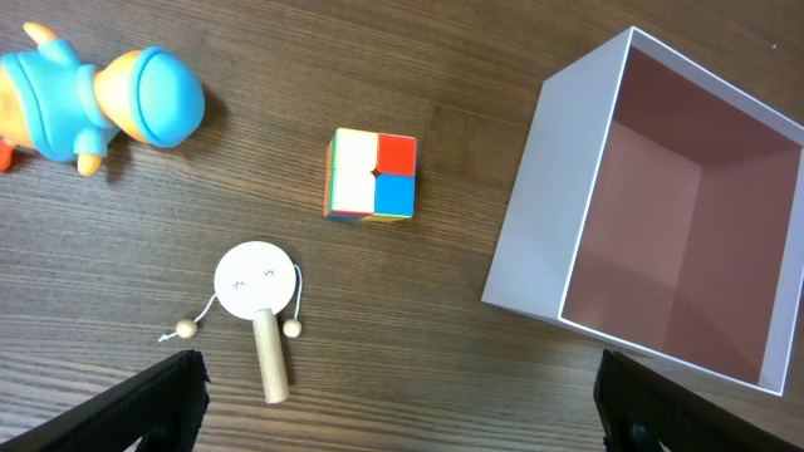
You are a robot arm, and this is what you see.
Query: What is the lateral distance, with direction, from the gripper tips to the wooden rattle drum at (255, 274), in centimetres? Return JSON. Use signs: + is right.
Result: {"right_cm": -9.4}
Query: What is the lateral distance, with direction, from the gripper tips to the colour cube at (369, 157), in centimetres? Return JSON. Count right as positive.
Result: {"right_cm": -1.9}
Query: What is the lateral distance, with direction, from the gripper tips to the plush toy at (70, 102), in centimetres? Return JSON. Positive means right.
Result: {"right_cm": -17.6}
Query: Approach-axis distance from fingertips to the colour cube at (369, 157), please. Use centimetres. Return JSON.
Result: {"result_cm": 16.7}
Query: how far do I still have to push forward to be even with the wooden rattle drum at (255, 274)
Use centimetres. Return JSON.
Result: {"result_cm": 15.0}
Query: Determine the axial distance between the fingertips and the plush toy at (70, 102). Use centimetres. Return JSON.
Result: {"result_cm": 15.0}
